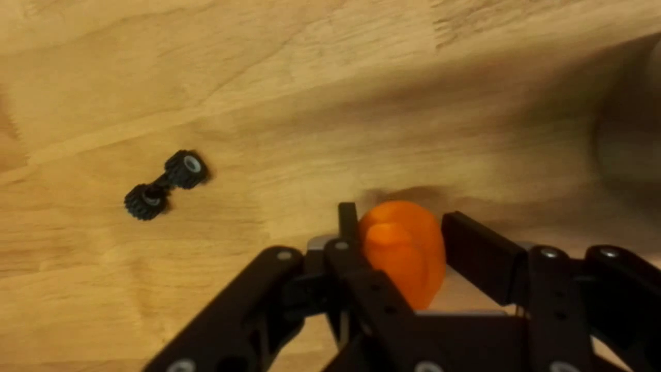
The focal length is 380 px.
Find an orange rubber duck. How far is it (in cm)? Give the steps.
Location: (400, 228)
Edge pixels: (372, 209), (442, 281)
Span in pixels = √((442 - 372)² + (281 - 209)²) = 100 px
Actual span ≈ 4.0 cm
Depth = focal length × actual span / span in pixels = 380 × 4.0 / 100 = 15.2 cm
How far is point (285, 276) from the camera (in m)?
0.11
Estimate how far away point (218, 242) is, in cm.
23.4
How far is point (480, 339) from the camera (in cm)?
8.8
